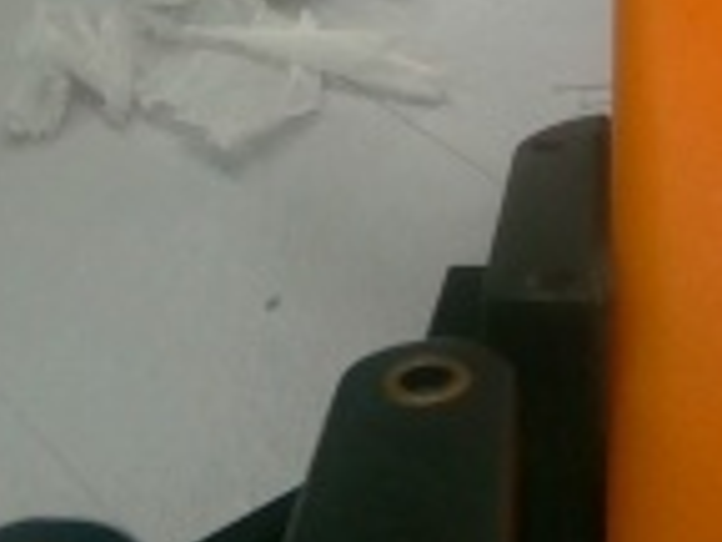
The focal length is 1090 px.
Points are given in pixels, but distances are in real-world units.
If I drew a straight line from point (634, 383) to point (684, 97), how long would it be?
about 25 millimetres
How far is point (438, 484) to point (538, 303)?
about 18 millimetres
Camera distance of point (373, 378)?
about 75 millimetres
Given point (438, 484) and point (132, 27), return the one closer to the camera.
point (438, 484)
